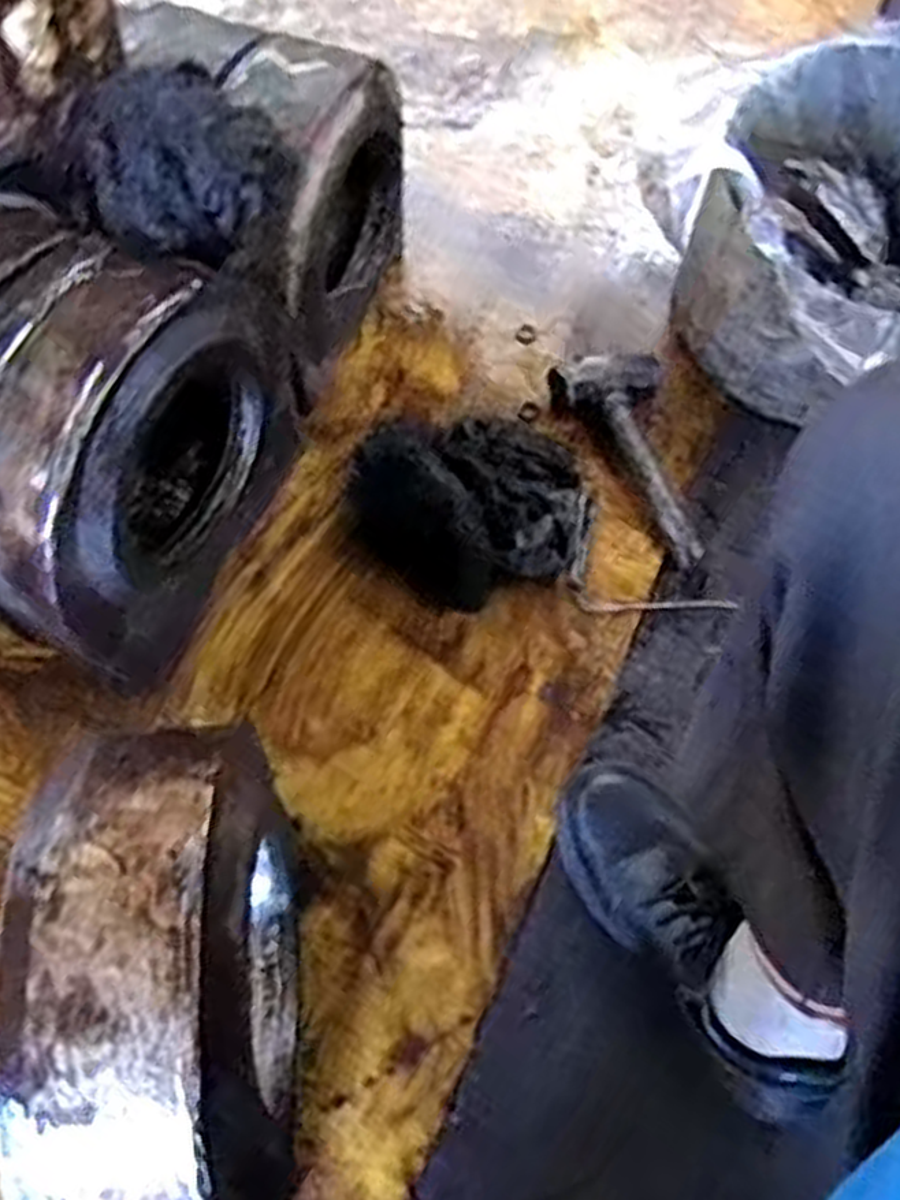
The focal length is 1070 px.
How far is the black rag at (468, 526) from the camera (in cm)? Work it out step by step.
Edge pixels: (349, 508), (591, 508)
Physical span ≈ 20.7 cm
Span in pixels = 591 - 349 = 242 px
Distance from the camera = focal length × physical span / span in pixels = 1070 × 20.7 / 242 = 91.5 cm
